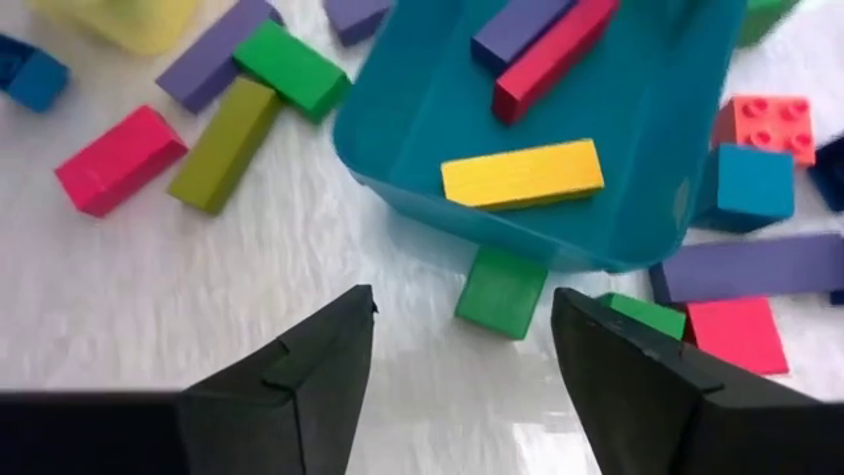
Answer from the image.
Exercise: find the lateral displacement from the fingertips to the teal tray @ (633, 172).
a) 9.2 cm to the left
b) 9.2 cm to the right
b) 9.2 cm to the right
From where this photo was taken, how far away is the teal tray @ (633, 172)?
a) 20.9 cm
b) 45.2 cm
a) 20.9 cm
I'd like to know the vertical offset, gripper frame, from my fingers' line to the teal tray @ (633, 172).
1.2 cm up
